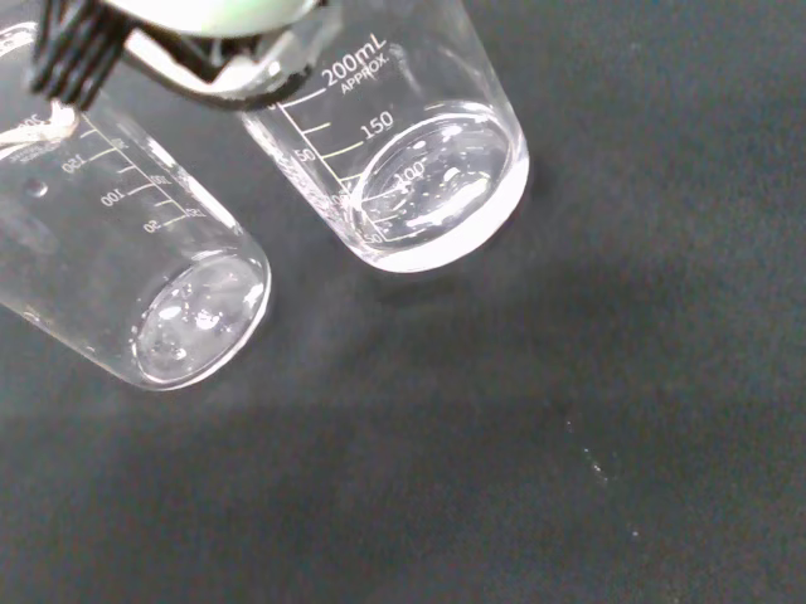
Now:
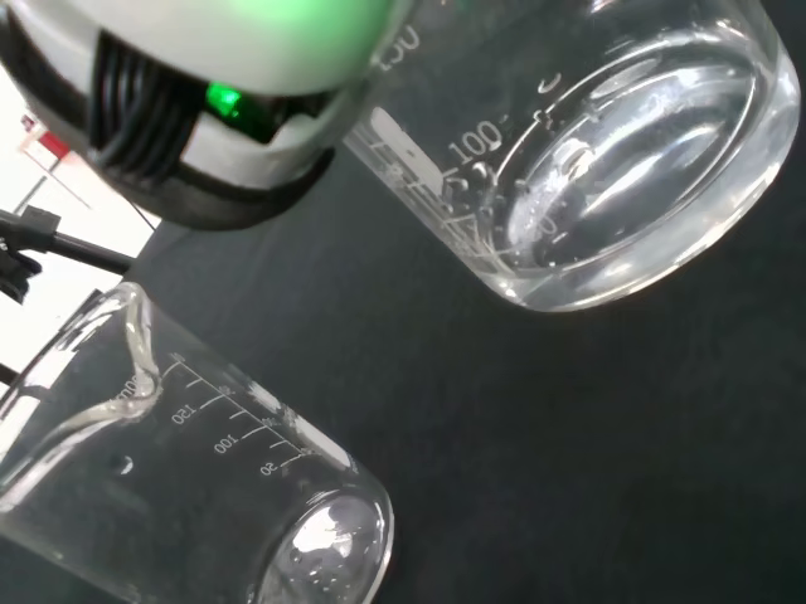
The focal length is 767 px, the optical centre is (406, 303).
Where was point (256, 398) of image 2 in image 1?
[148, 152]
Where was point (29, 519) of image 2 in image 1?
out of view
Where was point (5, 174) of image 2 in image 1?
out of view
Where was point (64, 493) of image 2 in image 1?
out of view
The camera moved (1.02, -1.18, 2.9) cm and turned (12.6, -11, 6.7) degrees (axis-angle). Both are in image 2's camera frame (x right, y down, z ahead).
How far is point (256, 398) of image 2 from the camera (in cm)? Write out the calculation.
In image 1: (148, 152)
Lens distortion: small
Corrected for the turn = (148, 152) rotated by (-12.6, 11, -6.7) degrees = (301, 346)
Parallax in y = 346 - 398 = -52 px
Pixels from centre = 346 - 303 = 43 px
Depth = (focal length * move down - pixels from centre * move ahead) / parallax = (767 * (-1.18) - 43 * 2.9) / (-52) = (-905.06 - 124.7) / (-52) = -1029.76 / (-52) = 19.8 cm
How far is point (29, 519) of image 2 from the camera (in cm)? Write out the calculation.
In image 1: out of view, so can't triangulate
Estimated depth: about 17.0 cm
